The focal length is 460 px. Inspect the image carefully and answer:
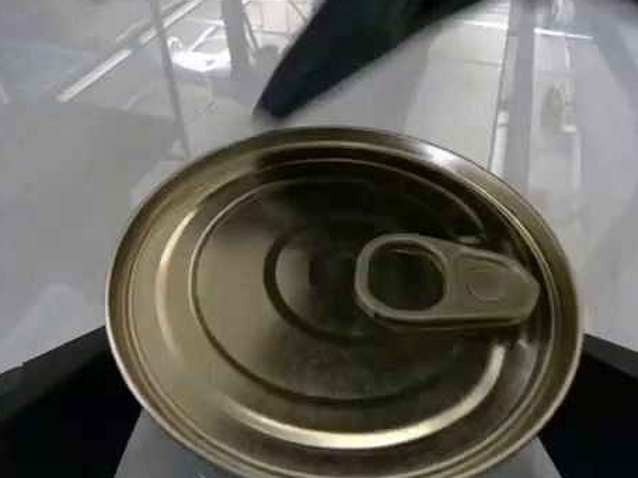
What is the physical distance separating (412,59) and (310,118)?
0.079 m

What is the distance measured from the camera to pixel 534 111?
0.209m

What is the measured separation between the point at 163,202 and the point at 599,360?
85 millimetres

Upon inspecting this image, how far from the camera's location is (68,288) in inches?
5.29

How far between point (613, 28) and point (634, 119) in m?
0.100

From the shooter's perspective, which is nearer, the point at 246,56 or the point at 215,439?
the point at 215,439

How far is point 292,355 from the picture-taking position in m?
0.080

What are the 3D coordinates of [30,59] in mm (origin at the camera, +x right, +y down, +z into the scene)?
(-157, -97, 236)

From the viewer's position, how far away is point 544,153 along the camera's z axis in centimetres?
18.7

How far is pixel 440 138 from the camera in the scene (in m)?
0.193

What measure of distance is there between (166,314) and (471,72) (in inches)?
8.20

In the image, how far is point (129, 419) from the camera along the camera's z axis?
0.089 meters

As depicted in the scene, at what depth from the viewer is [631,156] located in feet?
0.616

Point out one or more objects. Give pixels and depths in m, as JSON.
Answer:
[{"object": "gold lid", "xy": [341, 303], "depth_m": 0.086}]

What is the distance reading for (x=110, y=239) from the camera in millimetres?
148

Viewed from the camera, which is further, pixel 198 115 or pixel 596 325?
pixel 198 115

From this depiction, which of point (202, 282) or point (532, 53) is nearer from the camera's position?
point (202, 282)

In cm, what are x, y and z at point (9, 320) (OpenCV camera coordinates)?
(-9.1, 2.4, 12.6)
